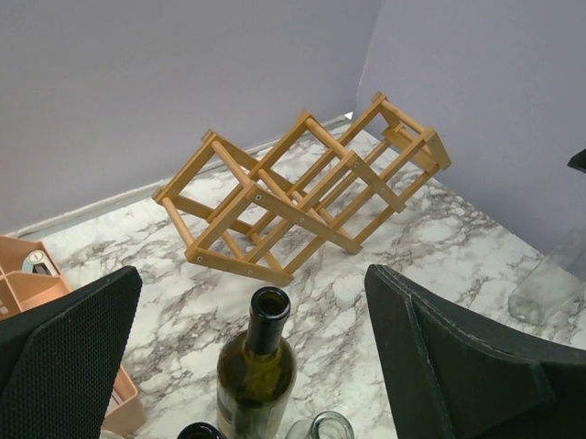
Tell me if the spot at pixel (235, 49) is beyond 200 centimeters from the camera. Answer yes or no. No
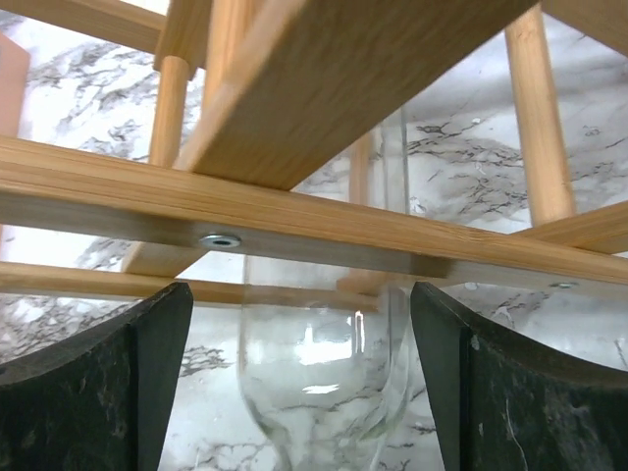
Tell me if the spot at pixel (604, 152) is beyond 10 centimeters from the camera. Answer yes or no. Yes
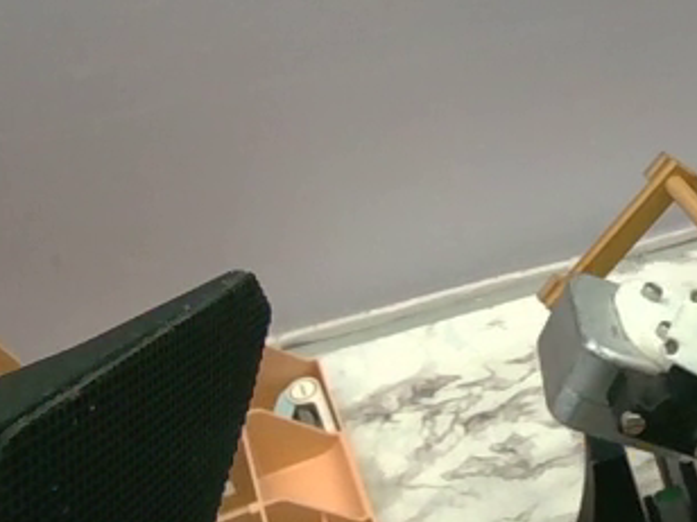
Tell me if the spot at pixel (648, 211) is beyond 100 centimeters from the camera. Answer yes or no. No
